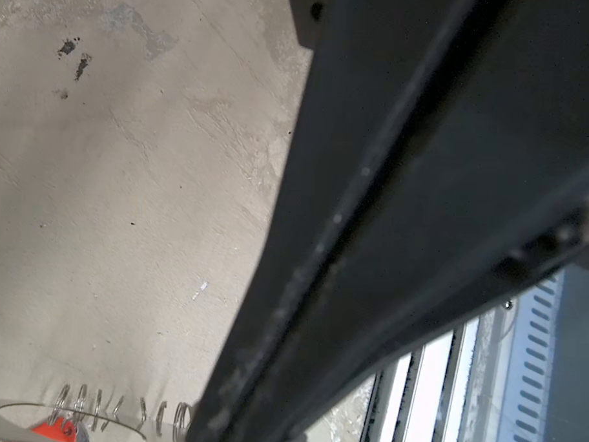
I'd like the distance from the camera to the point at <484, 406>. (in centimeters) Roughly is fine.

36 cm

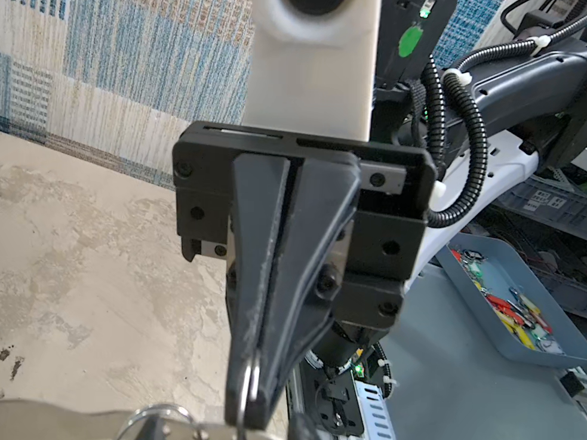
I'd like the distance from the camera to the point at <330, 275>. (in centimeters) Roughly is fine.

15 cm

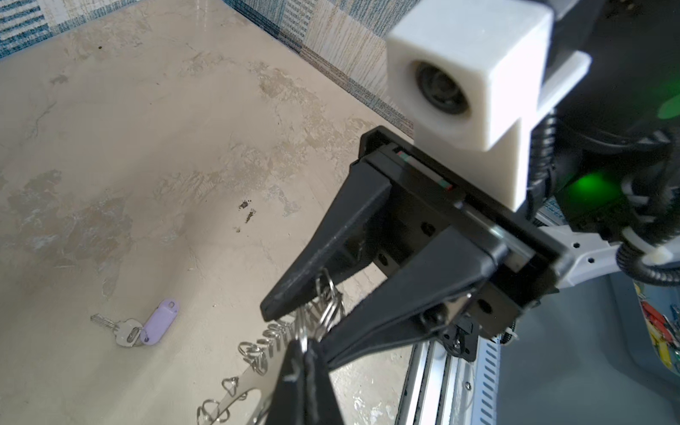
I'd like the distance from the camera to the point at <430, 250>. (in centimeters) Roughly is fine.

12 cm

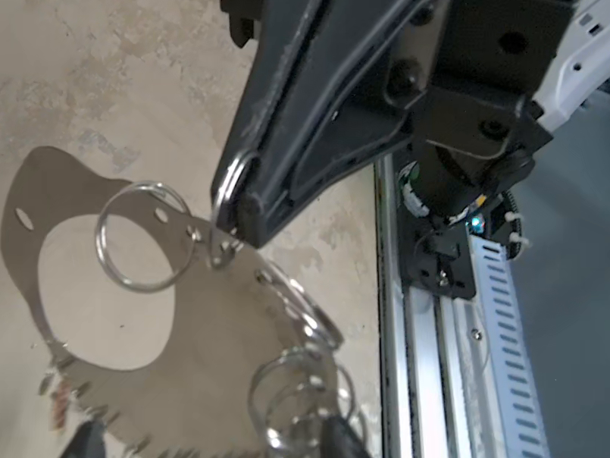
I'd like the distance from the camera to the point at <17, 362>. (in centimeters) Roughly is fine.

33 cm

